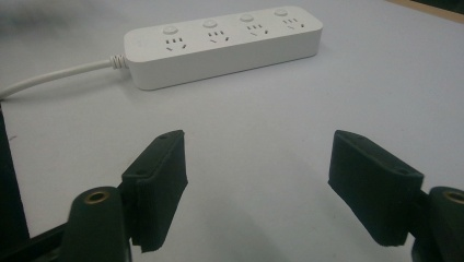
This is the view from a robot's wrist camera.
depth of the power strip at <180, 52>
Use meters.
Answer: Approx. 0.212m.
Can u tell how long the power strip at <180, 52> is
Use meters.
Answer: Approx. 0.195m.
